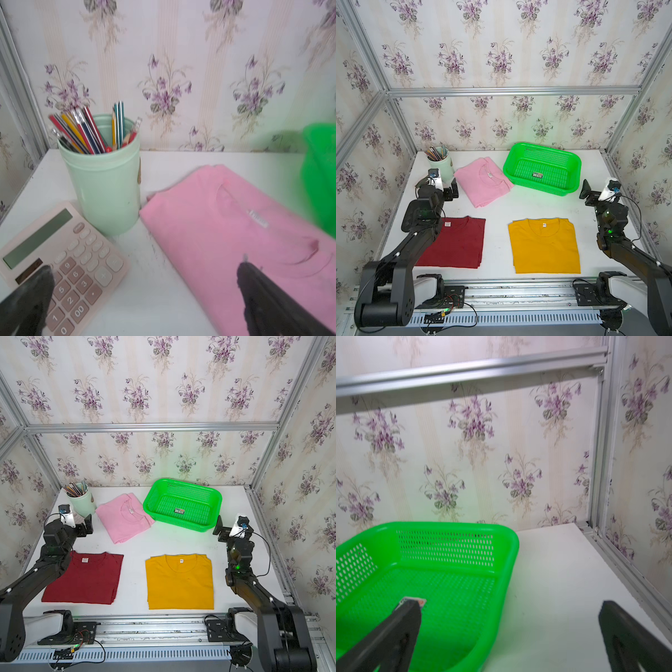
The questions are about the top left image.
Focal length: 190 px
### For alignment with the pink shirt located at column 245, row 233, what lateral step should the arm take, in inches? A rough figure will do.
6 in to the right

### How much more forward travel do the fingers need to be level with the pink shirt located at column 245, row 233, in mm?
166 mm

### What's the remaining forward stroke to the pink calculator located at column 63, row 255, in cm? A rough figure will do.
12 cm

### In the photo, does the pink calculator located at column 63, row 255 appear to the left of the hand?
yes

